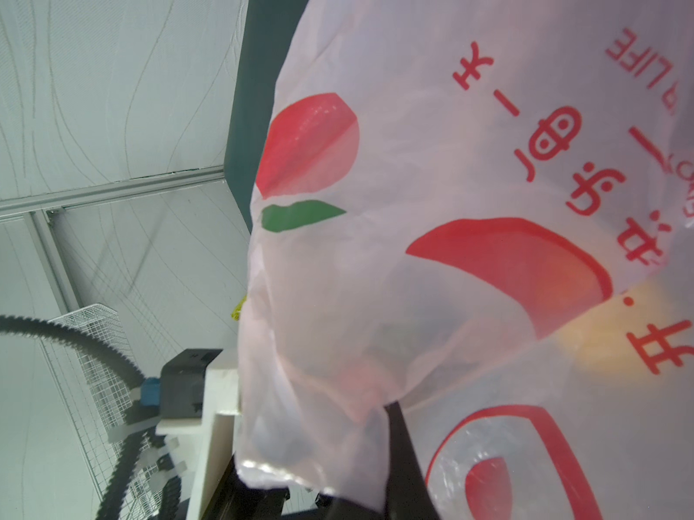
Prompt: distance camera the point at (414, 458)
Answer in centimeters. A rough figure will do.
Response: Its depth is about 7cm.

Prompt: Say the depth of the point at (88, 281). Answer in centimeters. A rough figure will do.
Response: About 70cm.

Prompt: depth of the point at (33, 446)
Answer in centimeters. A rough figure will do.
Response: That's 59cm.

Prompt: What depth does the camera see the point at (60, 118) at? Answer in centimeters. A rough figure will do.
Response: Its depth is about 53cm.

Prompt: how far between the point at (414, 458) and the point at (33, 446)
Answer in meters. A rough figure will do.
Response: Approximately 0.83m.

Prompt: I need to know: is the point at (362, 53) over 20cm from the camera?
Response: No

